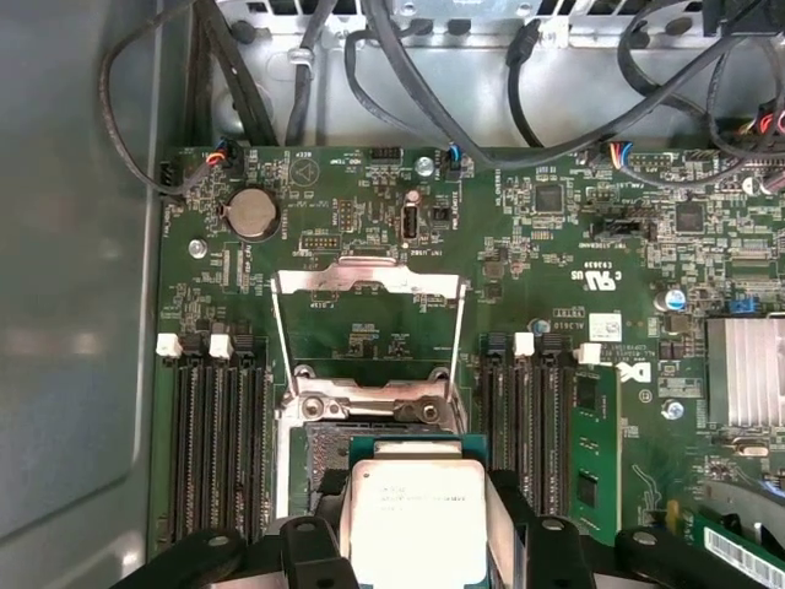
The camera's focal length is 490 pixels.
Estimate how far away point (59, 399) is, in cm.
15.0
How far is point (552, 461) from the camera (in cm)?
19.0
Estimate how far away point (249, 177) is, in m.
0.206
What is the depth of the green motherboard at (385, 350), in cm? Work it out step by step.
Actual size ≈ 21.7 cm
Edges: (160, 350), (726, 350)
Size in pixels = 726 - 160 = 566 px
Distance = focal length · actual size / size in pixels = 490 · 21.7 / 566 = 18.8 cm
